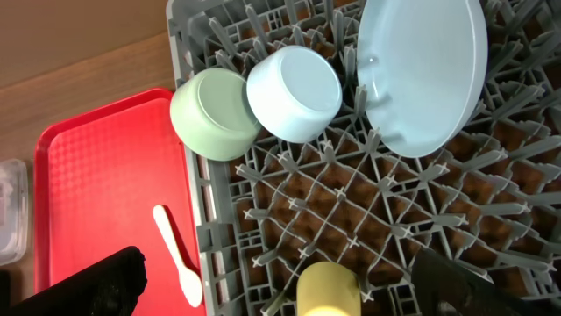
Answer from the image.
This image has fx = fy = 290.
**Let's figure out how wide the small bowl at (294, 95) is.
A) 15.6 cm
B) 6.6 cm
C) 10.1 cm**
C) 10.1 cm

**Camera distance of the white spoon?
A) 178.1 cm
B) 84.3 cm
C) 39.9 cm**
C) 39.9 cm

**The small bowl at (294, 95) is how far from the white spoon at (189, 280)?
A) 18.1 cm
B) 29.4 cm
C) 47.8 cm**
B) 29.4 cm

